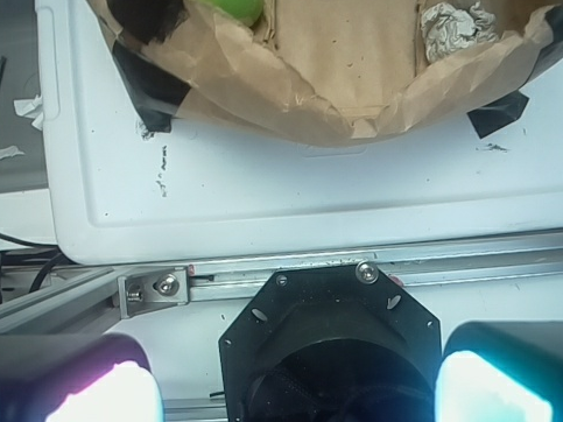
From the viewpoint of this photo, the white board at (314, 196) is twenty-six centimetres away.
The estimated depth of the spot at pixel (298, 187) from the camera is twenty-six centimetres.
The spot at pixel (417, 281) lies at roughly twenty-five centimetres from the camera.
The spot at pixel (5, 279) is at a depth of twenty-six centimetres.
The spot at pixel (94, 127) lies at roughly twenty-six centimetres from the camera.
